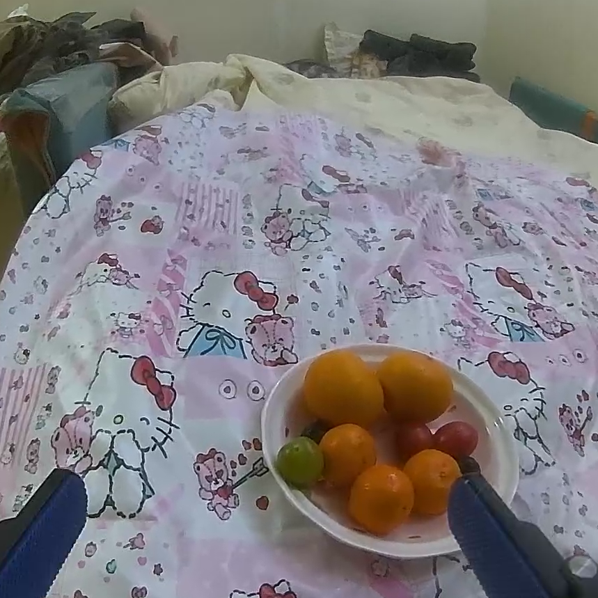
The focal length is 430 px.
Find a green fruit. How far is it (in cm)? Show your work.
Location: (299, 459)
Edge pixels: (284, 479), (318, 446)
Span in pixels = √((318 - 284)² + (479 - 446)²) = 47 px
Actual span ≈ 3.0 cm
Distance from the camera = focal length · actual span / span in pixels = 430 · 3.0 / 47 = 27.4 cm
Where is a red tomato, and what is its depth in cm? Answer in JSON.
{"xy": [458, 438], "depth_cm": 29.7}
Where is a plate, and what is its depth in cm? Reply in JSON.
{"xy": [420, 538], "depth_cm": 24.6}
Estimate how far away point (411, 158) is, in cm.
75.5
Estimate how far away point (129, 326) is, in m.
0.35
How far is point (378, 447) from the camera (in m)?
0.31
